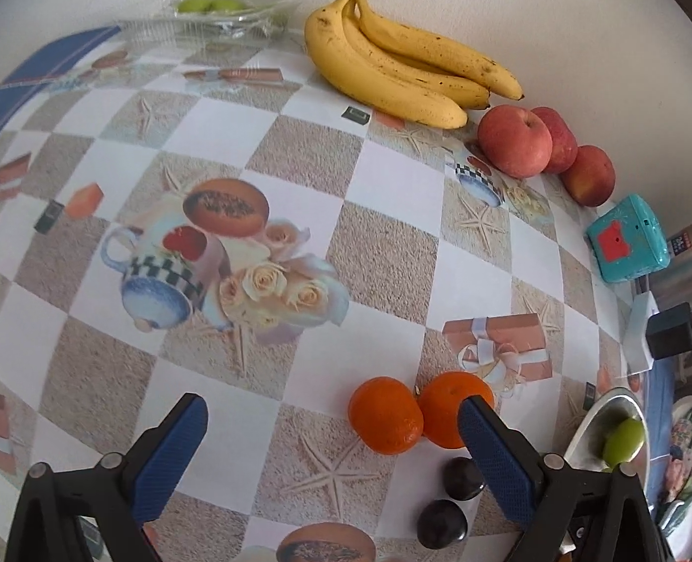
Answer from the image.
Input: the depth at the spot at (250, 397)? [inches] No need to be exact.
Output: About 5 in
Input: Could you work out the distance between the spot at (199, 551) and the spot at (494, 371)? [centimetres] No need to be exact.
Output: About 20 cm
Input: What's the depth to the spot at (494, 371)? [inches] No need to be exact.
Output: About 7 in
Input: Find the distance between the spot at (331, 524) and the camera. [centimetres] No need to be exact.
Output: About 12 cm
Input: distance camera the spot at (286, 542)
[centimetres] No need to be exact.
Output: About 11 cm
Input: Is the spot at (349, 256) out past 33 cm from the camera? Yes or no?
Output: No
